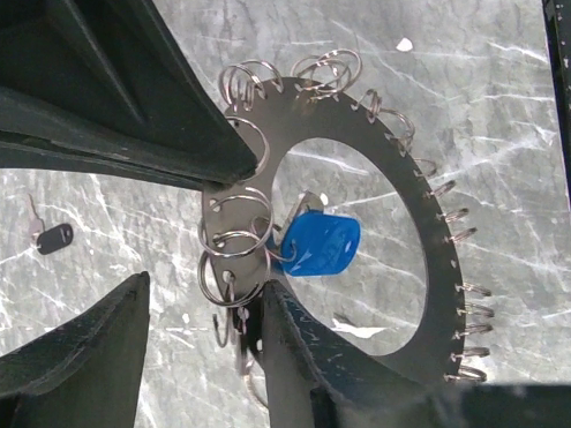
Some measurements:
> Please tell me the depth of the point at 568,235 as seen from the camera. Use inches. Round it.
11in
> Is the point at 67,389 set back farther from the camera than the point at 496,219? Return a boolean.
False
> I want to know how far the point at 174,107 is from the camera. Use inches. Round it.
6in
